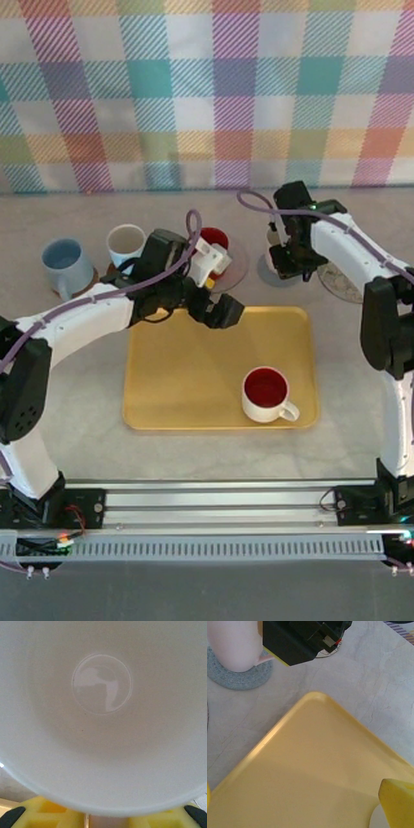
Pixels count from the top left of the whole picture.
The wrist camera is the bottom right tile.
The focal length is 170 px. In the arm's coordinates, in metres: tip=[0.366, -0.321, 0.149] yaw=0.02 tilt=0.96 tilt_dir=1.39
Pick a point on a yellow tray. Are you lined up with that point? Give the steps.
Yellow tray: at (321, 763)
Spot straight below the gripper: (264, 801)
Offset right in the picture: about 0.075 m
Offset up in the picture: about 0.049 m
Picture right, in the arm's axes = (cos(yaw), sin(yaw)) = (cos(0.02), sin(0.02)) = (1.000, 0.020)
Picture up, in the arm's axes = (-sin(yaw), cos(yaw)) = (-0.020, 1.000)
Move = offset right * picture right + offset up * picture up = 0.075 * (1.000, 0.020) + 0.049 * (-0.020, 1.000) = (0.074, 0.051) m
Goal = tip + move = (0.366, -0.321) + (0.074, 0.051) = (0.440, -0.270) m
Length of the move = sqrt(0.074^2 + 0.051^2) = 0.090 m
Lined up (within 0.02 m)? 0.090 >= 0.02, so no
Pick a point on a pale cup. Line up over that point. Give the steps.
Pale cup: at (233, 642)
Spot straight below the gripper: (264, 801)
Offset right in the picture: about -0.058 m
Offset up in the picture: about 0.159 m
Picture right, in the arm's axes = (cos(yaw), sin(yaw)) = (cos(0.02), sin(0.02)) = (1.000, 0.020)
Picture up, in the arm's axes = (-sin(yaw), cos(yaw)) = (-0.020, 1.000)
Move = offset right * picture right + offset up * picture up = -0.058 * (1.000, 0.020) + 0.159 * (-0.020, 1.000) = (-0.061, 0.158) m
Goal = tip + move = (0.366, -0.321) + (-0.061, 0.158) = (0.305, -0.163) m
Length of the move = sqrt((-0.061)^2 + 0.158^2) = 0.169 m
Lined up already (within 0.02 m)? 0.169 >= 0.02, so no
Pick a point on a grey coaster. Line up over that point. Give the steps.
Grey coaster: at (238, 676)
Spot straight below the gripper: (264, 801)
Offset right in the picture: about -0.053 m
Offset up in the picture: about 0.169 m
Picture right, in the arm's axes = (cos(yaw), sin(yaw)) = (cos(0.02), sin(0.02)) = (1.000, 0.020)
Picture up, in the arm's axes = (-sin(yaw), cos(yaw)) = (-0.020, 1.000)
Move = offset right * picture right + offset up * picture up = -0.053 * (1.000, 0.020) + 0.169 * (-0.020, 1.000) = (-0.056, 0.168) m
Goal = tip + move = (0.366, -0.321) + (-0.056, 0.168) = (0.310, -0.153) m
Length of the move = sqrt((-0.056)^2 + 0.168^2) = 0.177 m
Lined up already (within 0.02 m)? 0.177 >= 0.02, so no
